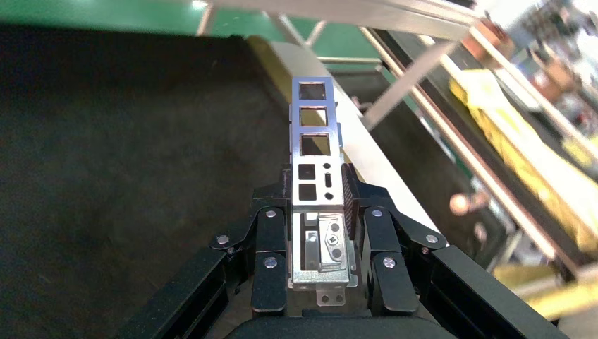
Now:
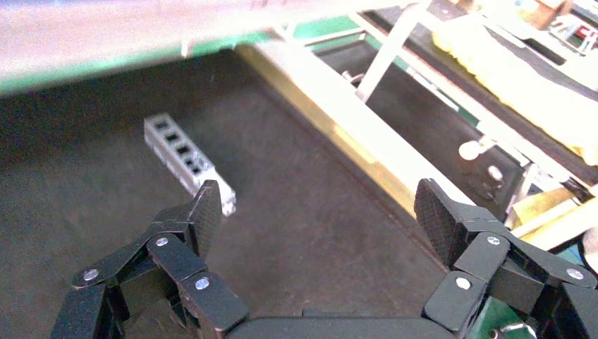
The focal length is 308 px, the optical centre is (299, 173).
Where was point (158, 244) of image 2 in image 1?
on the gripper
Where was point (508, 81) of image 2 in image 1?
[514, 144]
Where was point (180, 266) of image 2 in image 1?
on the gripper
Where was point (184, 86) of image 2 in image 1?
[181, 63]
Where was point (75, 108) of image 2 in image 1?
[46, 53]
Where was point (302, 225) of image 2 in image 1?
hidden
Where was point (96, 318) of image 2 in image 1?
on the gripper
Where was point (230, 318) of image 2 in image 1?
on the gripper
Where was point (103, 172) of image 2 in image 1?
[54, 132]
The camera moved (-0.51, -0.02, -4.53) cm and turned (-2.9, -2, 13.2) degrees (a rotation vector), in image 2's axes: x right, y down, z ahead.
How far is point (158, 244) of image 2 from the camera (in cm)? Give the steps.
Same point in image 1: it moves with the camera, so can't triangulate
Depth by eye ≈ 10.3 cm
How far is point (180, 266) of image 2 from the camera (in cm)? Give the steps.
Same point in image 1: it moves with the camera, so can't triangulate
Depth by eye ≈ 9.2 cm
